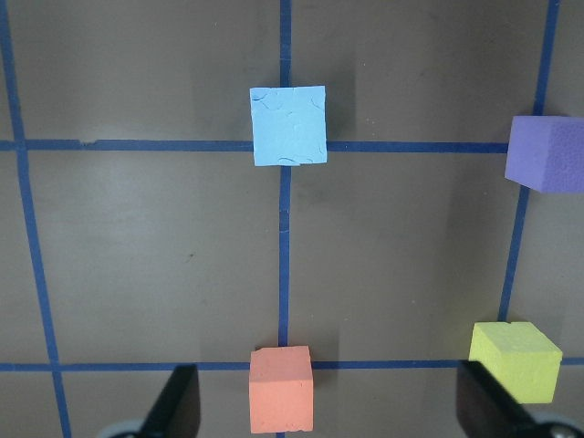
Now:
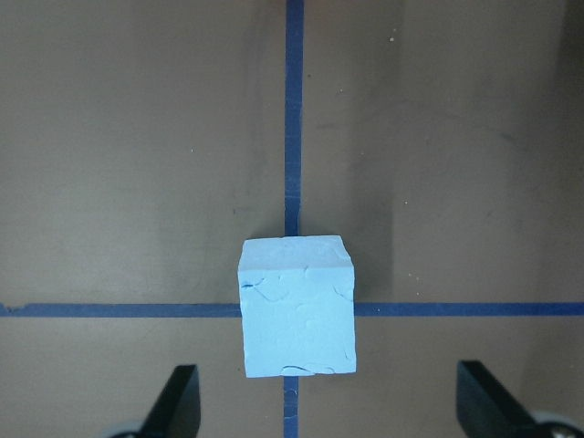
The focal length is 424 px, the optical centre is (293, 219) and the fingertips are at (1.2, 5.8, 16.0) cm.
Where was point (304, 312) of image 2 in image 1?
[292, 118]
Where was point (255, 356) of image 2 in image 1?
[261, 150]
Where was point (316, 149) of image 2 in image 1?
[301, 23]
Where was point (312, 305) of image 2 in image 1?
[298, 113]
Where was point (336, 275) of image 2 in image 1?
[313, 91]
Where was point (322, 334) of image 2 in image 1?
[304, 134]
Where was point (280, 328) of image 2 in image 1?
[277, 130]
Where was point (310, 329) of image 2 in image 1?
[297, 131]
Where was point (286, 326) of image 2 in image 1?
[281, 128]
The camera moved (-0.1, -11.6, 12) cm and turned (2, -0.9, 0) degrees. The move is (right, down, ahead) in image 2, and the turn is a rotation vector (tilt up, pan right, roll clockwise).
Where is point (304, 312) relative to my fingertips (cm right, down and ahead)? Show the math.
In image 1: (292, 118)
Lens distortion: small
With the camera's turn undone = (292, 118) rotated by (-2, 0.9, 0) degrees = (299, 134)
Shift in y = 134 - 312 = -178 px
Pixels from centre = 134 - 219 = -85 px
Depth = (focal length * move down - pixels from centre * move ahead) / shift = (424 * (-11.6) - (-85) * 12) / (-178) = (-4918.4 - (-1020)) / (-178) = -3898.4 / (-178) = 21.9 cm
Right of the camera = (x - centre x) * depth / focal length = (304 - 293) * 21.9 / 424 = 0.6 cm
Down from the camera = (y - centre y) * depth / focal length = (312 - 219) * 21.9 / 424 = 4.8 cm
From the fingertips = (right, down, depth) - fingertips = (0.6, 4.8, 21.9) - (1.2, 5.8, 16.0) = (-0.6, -1.0, 5.9) cm
Between the fingers? no
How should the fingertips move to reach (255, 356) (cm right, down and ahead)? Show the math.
In image 1: (261, 150)
Lens distortion: small
With the camera's turn undone = (261, 150) rotated by (-2, 0.9, 0) degrees = (268, 165)
Shift in y = 165 - 356 = -191 px
Pixels from centre = 165 - 219 = -54 px
Depth = (focal length * move down - pixels from centre * move ahead) / shift = (424 * (-11.6) - (-54) * 12) / (-191) = (-4918.4 - (-648)) / (-191) = -4270.4 / (-191) = 22.4 cm
Right of the camera = (x - centre x) * depth / focal length = (255 - 293) * 22.4 / 424 = -2.0 cm
Down from the camera = (y - centre y) * depth / focal length = (356 - 219) * 22.4 / 424 = 7.2 cm
From the fingertips = (right, down, depth) - fingertips = (-2.0, 7.2, 22.4) - (1.2, 5.8, 16.0) = (-3.2, 1.4, 6.4) cm
Between the fingers? no
